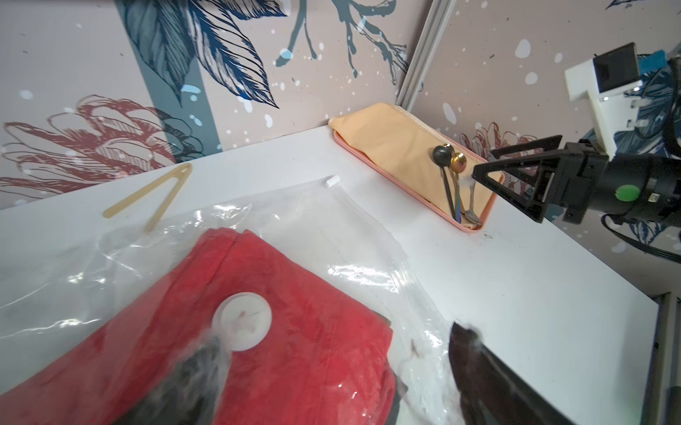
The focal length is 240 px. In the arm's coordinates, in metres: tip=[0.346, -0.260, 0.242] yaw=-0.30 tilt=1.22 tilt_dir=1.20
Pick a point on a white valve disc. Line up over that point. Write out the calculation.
White valve disc: at (241, 320)
Spot straight below the gripper: (304, 397)
Error right in the picture ≈ -0.066 m
Error up in the picture ≈ 0.054 m
Picture right, in the arm's axes = (cos(yaw), sin(yaw)) = (cos(-0.30), sin(-0.30)) = (0.955, -0.296)
Picture up, in the arm's axes = (-sin(yaw), cos(yaw)) = (0.296, 0.955)
Move = error right · picture right + error up · picture up = -0.066 · (0.955, -0.296) + 0.054 · (0.296, 0.955) = (-0.047, 0.071) m
Goal = tip + move = (0.346, -0.260) + (-0.047, 0.071) = (0.299, -0.189) m
Distance to move = √((-0.047)² + 0.071²) = 0.085 m
Lined up before the move (within 0.02 m)? 0.085 ≥ 0.02, so no
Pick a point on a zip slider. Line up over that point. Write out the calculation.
Zip slider: at (333, 181)
Spot straight below the gripper: (304, 397)
Error right in the picture ≈ 0.029 m
Error up in the picture ≈ 0.325 m
Picture right, in the arm's axes = (cos(yaw), sin(yaw)) = (cos(-0.30), sin(-0.30)) = (0.955, -0.296)
Picture up, in the arm's axes = (-sin(yaw), cos(yaw)) = (0.296, 0.955)
Move = error right · picture right + error up · picture up = 0.029 · (0.955, -0.296) + 0.325 · (0.296, 0.955) = (0.124, 0.302) m
Goal = tip + move = (0.346, -0.260) + (0.124, 0.302) = (0.470, 0.042) m
Distance to move = √(0.124² + 0.302²) = 0.326 m
Lined up before the move (within 0.02 m)? 0.326 ≥ 0.02, so no
